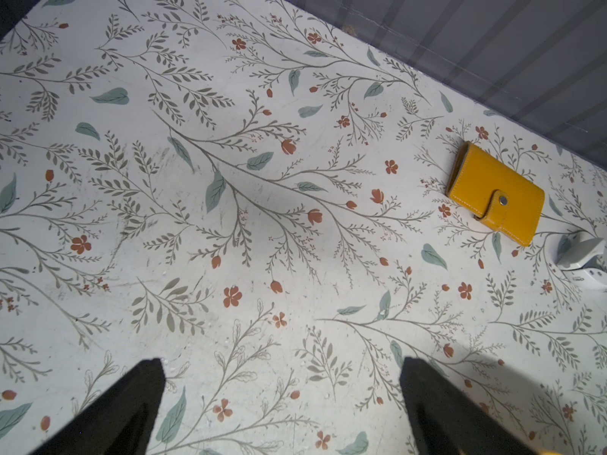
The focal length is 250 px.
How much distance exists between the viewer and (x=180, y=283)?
20.4cm

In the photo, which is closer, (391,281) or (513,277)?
(391,281)

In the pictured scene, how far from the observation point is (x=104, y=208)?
20.1 centimetres

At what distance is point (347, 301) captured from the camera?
0.24 m

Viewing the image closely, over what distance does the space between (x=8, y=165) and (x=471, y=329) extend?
0.44 metres

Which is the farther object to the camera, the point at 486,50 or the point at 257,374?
the point at 486,50

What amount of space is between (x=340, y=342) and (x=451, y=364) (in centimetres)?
11.3

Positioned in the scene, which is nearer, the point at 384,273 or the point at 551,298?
the point at 384,273

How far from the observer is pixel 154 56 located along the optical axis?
248 millimetres

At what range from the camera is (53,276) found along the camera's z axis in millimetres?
179

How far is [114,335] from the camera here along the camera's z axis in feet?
0.60

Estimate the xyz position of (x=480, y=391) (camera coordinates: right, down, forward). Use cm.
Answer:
(16.4, 14.4, 25.8)

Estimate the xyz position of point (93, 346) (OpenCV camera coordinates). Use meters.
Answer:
(-0.158, 0.084, 0.176)

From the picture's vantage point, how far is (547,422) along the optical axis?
26.9cm

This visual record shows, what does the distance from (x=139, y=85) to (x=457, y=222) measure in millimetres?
358

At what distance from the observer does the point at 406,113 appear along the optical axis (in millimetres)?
321

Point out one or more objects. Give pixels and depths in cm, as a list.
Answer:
- table (191, 236): 21.6 cm
- yellow wallet (493, 193): 30.1 cm

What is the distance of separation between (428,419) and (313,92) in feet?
0.95
